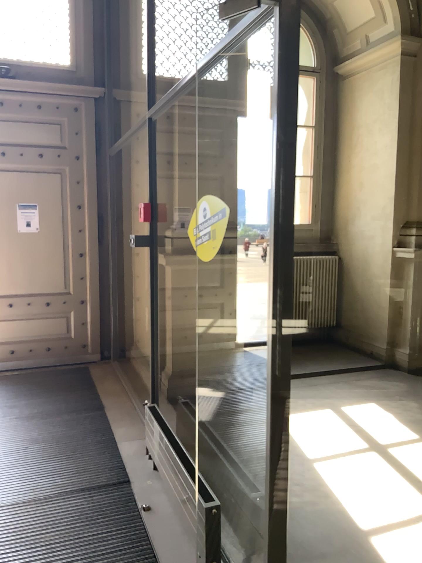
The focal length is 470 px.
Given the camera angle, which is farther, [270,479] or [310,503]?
[310,503]

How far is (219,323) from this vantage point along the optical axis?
4.35 metres

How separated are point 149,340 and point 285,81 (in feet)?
7.65

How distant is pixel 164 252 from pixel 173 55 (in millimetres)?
1737

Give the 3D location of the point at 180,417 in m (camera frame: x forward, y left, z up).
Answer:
(3.75, 0.24, -1.13)

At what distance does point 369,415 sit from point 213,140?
107 inches

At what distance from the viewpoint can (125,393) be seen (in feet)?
14.4

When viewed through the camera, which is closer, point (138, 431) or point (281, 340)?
point (281, 340)

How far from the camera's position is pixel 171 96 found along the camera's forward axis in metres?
2.67

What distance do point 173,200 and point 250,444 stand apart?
2.16 m

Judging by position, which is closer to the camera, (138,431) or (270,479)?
(270,479)

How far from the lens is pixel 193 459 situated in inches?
91.4

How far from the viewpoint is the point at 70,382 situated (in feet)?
15.0

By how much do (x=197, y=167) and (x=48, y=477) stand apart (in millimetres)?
2729

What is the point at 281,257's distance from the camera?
159cm

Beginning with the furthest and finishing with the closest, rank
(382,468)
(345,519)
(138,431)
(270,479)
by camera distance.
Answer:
1. (138,431)
2. (382,468)
3. (345,519)
4. (270,479)

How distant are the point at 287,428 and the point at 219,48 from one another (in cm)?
274

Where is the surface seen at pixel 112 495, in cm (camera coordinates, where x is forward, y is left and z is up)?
(274, 57, -127)

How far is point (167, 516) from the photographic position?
2.52 metres

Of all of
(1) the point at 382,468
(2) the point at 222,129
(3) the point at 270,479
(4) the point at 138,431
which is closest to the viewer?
(3) the point at 270,479

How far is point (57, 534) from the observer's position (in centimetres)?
241

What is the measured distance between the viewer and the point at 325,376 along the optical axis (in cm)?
489

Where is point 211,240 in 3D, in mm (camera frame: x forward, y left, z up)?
(2217, -4, 167)
